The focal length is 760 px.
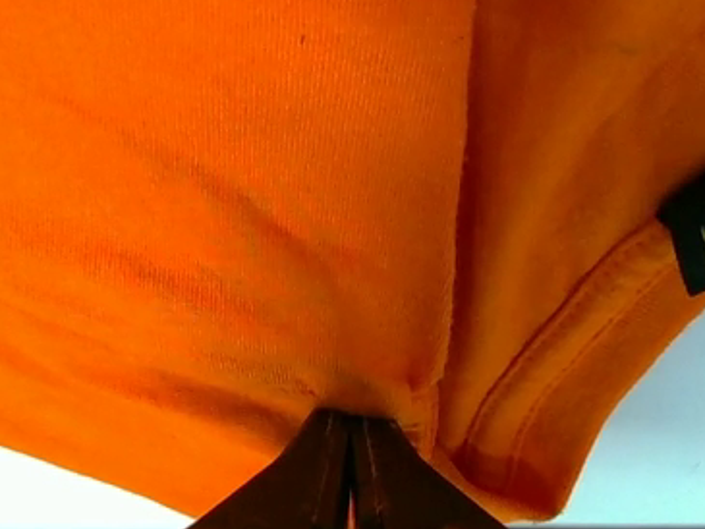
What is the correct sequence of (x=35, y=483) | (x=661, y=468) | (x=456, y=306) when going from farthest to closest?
(x=35, y=483) → (x=661, y=468) → (x=456, y=306)

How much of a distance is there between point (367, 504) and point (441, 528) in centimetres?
1.3

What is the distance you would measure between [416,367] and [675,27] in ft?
0.202

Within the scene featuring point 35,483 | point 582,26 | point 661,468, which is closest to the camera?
point 582,26

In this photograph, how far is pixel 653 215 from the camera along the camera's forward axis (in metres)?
0.113

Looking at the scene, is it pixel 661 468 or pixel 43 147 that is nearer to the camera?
pixel 43 147

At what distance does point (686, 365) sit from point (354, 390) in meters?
0.058

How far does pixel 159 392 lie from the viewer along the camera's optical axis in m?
0.140

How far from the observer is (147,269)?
123mm

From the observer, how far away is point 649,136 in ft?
0.351

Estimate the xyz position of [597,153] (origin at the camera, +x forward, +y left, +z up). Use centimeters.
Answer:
(10.8, -3.5, 1.6)

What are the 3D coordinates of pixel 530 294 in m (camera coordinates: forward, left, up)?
(0.118, -0.027, -0.005)

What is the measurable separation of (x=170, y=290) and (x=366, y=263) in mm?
33

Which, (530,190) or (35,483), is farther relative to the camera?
(35,483)

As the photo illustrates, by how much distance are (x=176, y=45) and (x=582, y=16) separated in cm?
5.4

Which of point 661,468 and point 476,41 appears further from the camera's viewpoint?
point 661,468

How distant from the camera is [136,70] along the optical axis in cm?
10.9

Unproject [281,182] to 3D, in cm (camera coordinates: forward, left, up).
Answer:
(11.3, 1.1, 1.2)

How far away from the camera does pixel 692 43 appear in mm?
100

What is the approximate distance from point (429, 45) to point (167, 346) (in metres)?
0.067

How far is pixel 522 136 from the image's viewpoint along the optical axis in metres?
0.106

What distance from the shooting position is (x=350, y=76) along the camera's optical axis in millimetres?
104

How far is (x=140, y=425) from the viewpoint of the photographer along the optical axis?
14.9 cm
